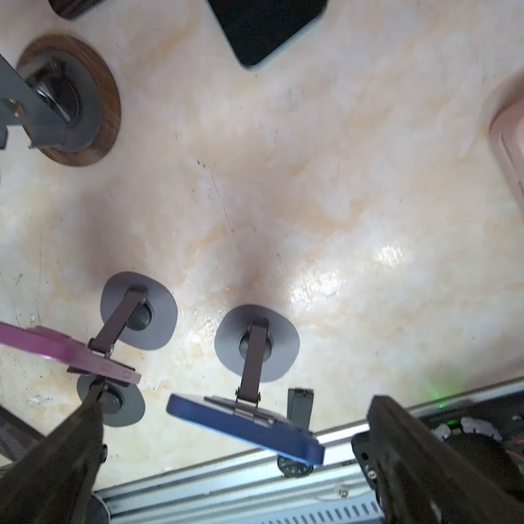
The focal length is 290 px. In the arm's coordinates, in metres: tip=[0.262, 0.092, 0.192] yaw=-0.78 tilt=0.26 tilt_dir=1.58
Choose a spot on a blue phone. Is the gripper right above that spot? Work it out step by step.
Blue phone: at (244, 424)
Where the gripper would land: (270, 256)
Offset right in the picture ≈ 0.000 m
Offset up in the picture ≈ -0.020 m
Picture right, in the arm's axes = (cos(yaw), sin(yaw)) = (cos(-0.78), sin(-0.78)) = (0.711, -0.703)
Picture up, in the arm's axes = (-sin(yaw), cos(yaw)) = (0.703, 0.711)
Move = offset right · picture right + offset up · picture up = 0.000 · (0.711, -0.703) + (-0.020) · (0.703, 0.711) = (-0.014, -0.014) m
Goal = tip + move = (0.262, 0.092) + (-0.014, -0.014) = (0.248, 0.078) m
Distance to move = √((-0.014)² + (-0.014)²) = 0.01980 m
Lined up (within 0.02 m)? 0.01980 < 0.02, so yes
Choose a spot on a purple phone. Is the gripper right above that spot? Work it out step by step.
Purple phone: at (30, 343)
Where the gripper would land: (270, 256)
Offset right in the picture ≈ -0.089 m
Offset up in the picture ≈ 0.008 m (measured parallel to the ground, though from here the point appears below the landing spot)
Picture right, in the arm's axes = (cos(yaw), sin(yaw)) = (cos(-0.78), sin(-0.78)) = (0.711, -0.703)
Picture up, in the arm's axes = (-sin(yaw), cos(yaw)) = (0.703, 0.711)
Move = offset right · picture right + offset up · picture up = -0.089 · (0.711, -0.703) + 0.008 · (0.703, 0.711) = (-0.058, 0.068) m
Goal = tip + move = (0.262, 0.092) + (-0.058, 0.068) = (0.204, 0.160) m
Distance to move = √((-0.058)² + 0.068²) = 0.089 m
Lined up (within 0.02 m)? 0.089 ≥ 0.02, so no
